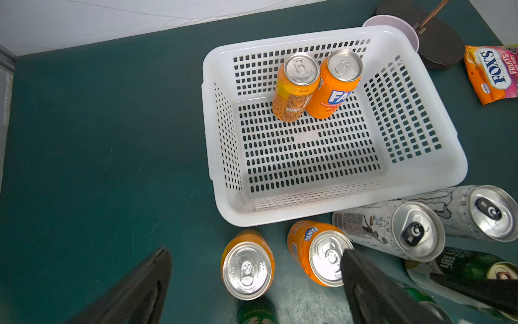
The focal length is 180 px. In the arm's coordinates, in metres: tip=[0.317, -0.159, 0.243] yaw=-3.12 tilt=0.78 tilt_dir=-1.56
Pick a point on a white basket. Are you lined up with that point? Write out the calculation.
White basket: pixel (437, 179)
Spot straight below the gripper: (254, 237)
Offset right in the picture ~ 0.240 m
Offset up in the picture ~ 0.065 m
Picture right, in the arm's axes = (cos(yaw), sin(yaw)) = (cos(-3.12), sin(-3.12)) = (-1.000, -0.022)
Picture up, in the arm's axes = (-sin(yaw), cos(yaw)) = (0.022, -1.000)
Move = offset right * picture right + offset up * picture up = 0.240 * (-1.000, -0.022) + 0.065 * (0.022, -1.000) = (-0.239, -0.070) m
New position = tip + move = (0.317, -0.159) + (-0.239, -0.070) = (0.078, -0.229) m
Distance to move = sqrt((-0.239)**2 + (-0.070)**2) = 0.249 m
Lined up (within 0.02 m)? 0.249 >= 0.02, so no
